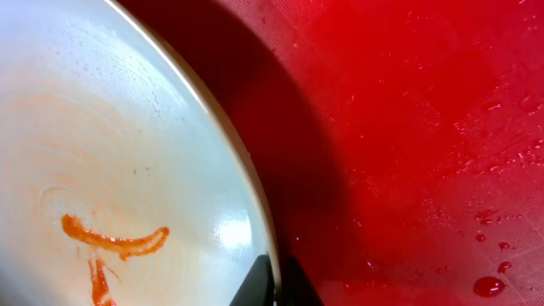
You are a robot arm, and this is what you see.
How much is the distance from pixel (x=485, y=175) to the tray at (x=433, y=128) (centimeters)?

approx. 1.6 centimeters

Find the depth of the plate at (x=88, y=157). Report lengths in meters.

approx. 0.106 meters

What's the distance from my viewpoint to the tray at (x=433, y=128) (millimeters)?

approx. 71 millimeters

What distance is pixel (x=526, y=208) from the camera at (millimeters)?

approx. 70 millimeters

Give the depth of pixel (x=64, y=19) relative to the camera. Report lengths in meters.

approx. 0.090 meters

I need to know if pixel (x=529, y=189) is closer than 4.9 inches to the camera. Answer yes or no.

yes

